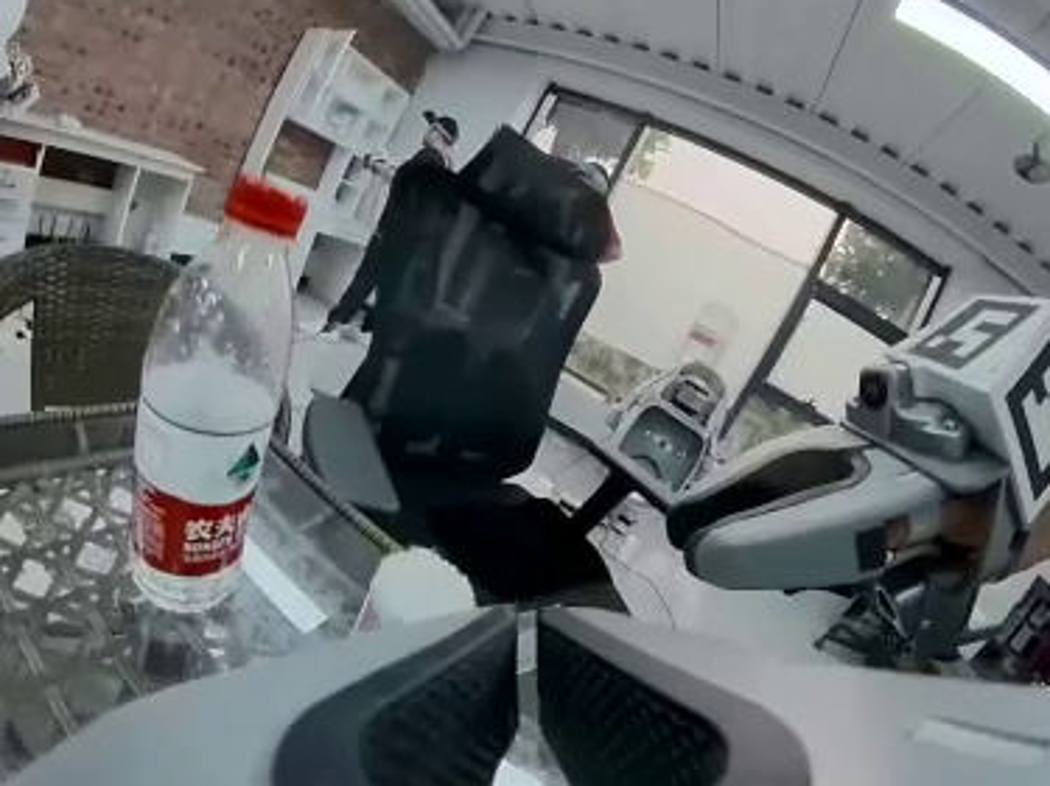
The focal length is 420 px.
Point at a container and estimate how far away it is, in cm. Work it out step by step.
Position in the image: (418, 588)
Edges: (366, 594), (460, 575)
Size in pixels = sqrt((460 - 366)^2 + (594 - 575)^2) = 96 px
Real size: about 5.1 cm
Depth = focal length * real size / size in pixels = 420 * 5.1 / 96 = 22.3 cm
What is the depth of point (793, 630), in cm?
192.6
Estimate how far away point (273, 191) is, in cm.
13.7
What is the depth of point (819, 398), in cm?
278.2
